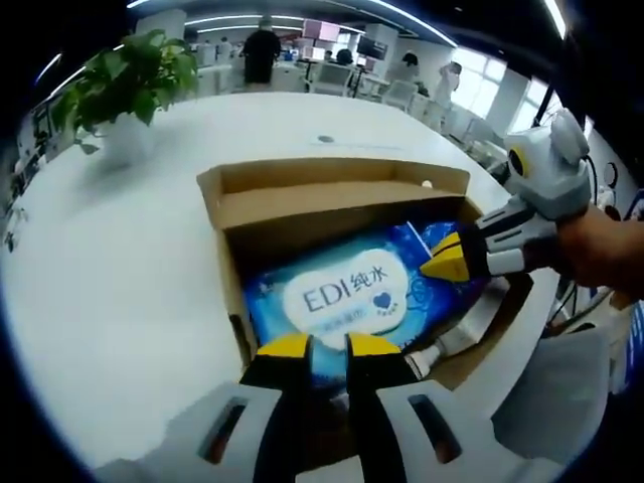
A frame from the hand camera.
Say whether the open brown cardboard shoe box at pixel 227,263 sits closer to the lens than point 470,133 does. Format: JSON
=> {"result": true}
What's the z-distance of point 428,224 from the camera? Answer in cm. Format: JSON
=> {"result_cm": 23.4}
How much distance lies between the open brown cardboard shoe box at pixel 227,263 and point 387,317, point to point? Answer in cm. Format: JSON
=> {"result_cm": 12.6}
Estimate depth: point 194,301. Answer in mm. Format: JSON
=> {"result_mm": 173}
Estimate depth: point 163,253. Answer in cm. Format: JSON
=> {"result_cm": 19.5}
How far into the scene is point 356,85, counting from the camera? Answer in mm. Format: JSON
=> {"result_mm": 2645}
